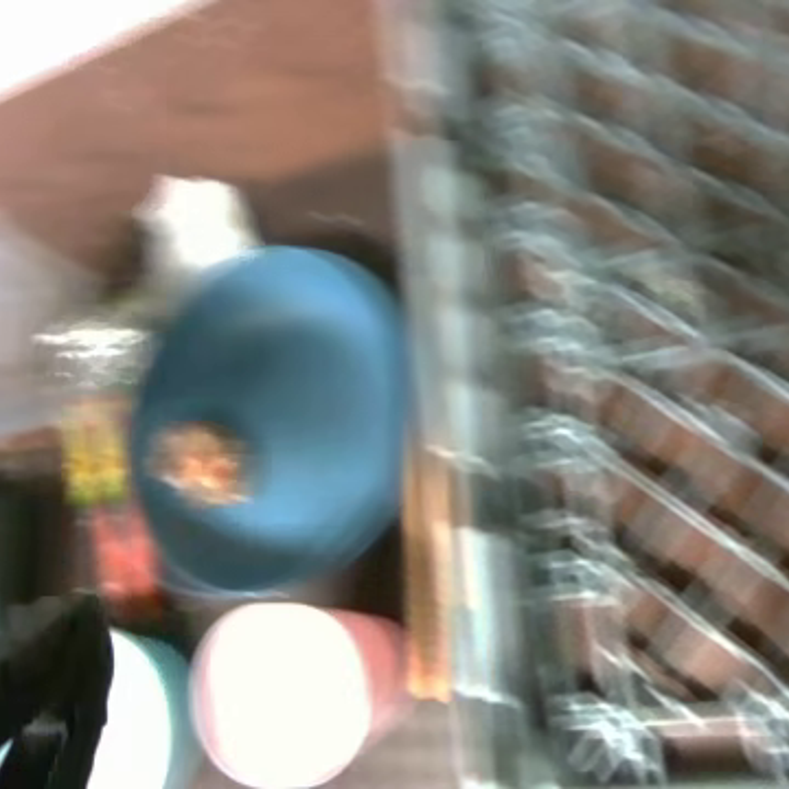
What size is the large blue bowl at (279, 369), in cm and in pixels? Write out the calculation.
Physical size ≈ 19.8 cm
Edges: (254, 591), (284, 248)
Size in pixels = √((284 − 254)² + (591 − 248)²) = 344 px
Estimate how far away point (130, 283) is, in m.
0.53
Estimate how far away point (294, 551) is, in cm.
41.6
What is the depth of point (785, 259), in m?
0.35
